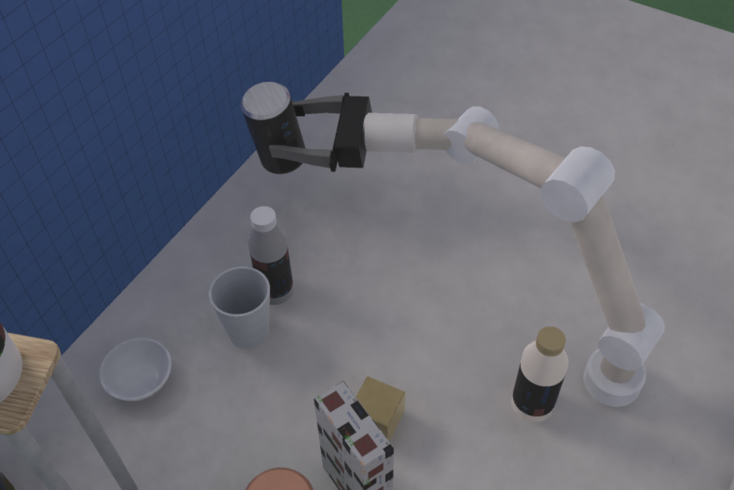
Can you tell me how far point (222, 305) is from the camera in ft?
3.424

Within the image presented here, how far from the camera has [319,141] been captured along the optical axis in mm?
1294

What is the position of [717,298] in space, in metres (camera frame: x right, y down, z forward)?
(0.461, 0.070, 1.101)

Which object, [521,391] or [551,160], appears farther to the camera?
[521,391]

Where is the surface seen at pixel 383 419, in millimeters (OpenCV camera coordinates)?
(19, 197, 946)

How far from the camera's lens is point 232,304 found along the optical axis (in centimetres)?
106.3

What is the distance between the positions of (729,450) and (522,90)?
2.120 feet

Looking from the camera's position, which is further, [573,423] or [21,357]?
[573,423]

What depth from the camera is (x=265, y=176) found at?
124.9cm

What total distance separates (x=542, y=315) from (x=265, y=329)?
0.358 m

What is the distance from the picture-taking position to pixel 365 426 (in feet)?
2.669

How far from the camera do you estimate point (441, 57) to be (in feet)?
4.640

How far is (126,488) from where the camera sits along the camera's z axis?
918 mm

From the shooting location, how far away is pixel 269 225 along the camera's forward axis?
0.995 meters

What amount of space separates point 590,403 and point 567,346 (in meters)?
0.081

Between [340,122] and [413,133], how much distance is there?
9.8 cm

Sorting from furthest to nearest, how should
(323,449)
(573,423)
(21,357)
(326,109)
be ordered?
(326,109) > (573,423) > (323,449) > (21,357)

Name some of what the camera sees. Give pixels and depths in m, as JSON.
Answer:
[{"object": "cup", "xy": [242, 298], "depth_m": 1.067}, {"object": "box", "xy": [352, 442], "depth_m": 0.803}]
